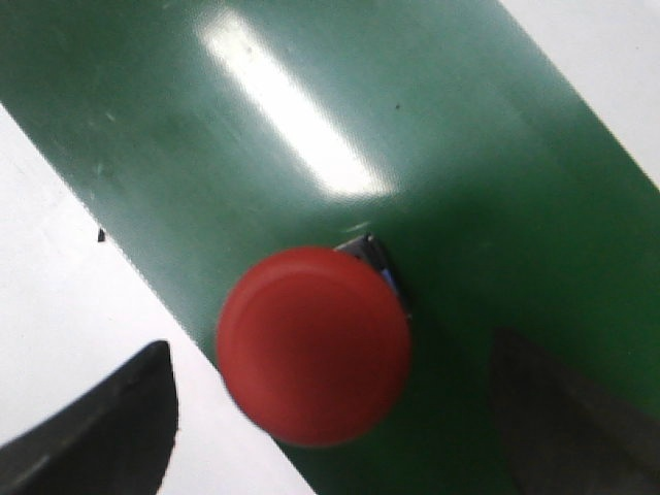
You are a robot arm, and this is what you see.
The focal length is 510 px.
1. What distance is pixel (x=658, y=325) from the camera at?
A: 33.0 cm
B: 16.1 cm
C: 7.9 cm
B
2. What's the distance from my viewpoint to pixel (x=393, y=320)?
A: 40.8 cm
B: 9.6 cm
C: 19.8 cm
B
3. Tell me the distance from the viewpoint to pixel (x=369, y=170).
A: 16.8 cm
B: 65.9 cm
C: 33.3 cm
A
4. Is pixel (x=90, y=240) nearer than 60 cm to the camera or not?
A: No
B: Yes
B
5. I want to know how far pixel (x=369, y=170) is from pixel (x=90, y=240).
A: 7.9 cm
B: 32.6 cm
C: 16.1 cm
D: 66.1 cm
C
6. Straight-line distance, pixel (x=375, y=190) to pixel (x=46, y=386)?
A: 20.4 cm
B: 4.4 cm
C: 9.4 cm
A
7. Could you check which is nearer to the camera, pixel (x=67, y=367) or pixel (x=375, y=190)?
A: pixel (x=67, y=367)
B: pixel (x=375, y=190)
B
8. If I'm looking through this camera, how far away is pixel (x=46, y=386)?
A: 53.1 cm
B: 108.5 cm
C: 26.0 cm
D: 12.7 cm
C
